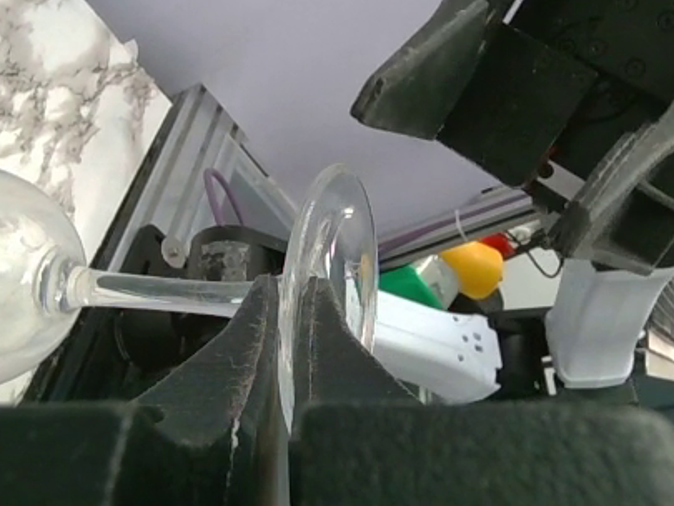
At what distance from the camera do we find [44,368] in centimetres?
44.0

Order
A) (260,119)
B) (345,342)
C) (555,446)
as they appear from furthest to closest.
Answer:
(260,119), (345,342), (555,446)

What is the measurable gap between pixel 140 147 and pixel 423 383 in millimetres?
329

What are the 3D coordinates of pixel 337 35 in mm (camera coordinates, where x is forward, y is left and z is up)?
(645, 0, 219)

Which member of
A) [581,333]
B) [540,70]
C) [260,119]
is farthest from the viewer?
[260,119]

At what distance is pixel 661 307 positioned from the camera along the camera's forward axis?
66.4 centimetres

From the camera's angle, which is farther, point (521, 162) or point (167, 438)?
point (521, 162)

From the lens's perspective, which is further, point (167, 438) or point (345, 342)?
point (345, 342)

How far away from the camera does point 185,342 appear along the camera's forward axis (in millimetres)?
460

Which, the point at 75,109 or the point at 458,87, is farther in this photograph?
the point at 75,109

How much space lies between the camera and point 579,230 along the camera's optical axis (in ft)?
0.516

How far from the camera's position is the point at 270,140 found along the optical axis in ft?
2.482

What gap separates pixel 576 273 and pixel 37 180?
1.276 ft

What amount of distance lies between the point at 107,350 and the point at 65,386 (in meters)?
0.044

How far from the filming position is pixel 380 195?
2.644ft

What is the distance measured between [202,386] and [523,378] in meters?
0.482

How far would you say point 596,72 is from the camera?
0.722ft

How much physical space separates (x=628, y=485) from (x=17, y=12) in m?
0.585

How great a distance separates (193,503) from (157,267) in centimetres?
52.0

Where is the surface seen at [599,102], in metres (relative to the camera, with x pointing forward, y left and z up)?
(0.231, -0.094, 0.054)

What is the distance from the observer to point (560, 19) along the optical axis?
23.6 centimetres

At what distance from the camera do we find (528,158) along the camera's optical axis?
231 millimetres

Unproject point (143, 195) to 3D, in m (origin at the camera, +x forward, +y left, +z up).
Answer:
(0.578, 0.173, 0.052)
